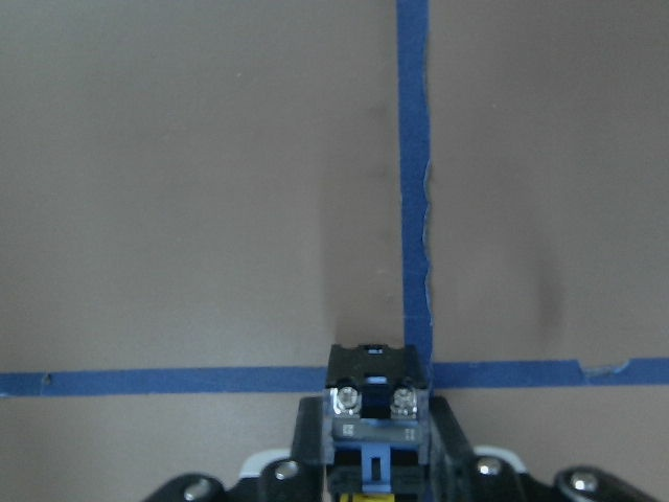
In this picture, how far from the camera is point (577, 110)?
15.1 centimetres.
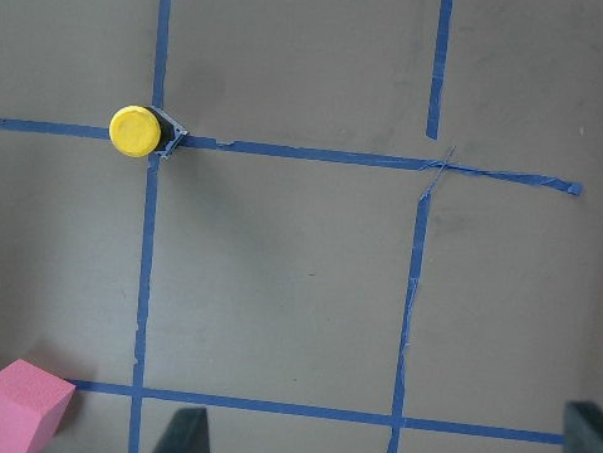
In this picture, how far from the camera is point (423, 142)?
50.1 centimetres.
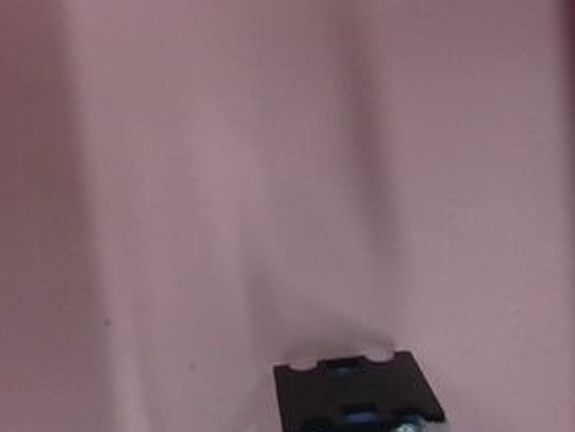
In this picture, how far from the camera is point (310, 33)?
18.8 centimetres.
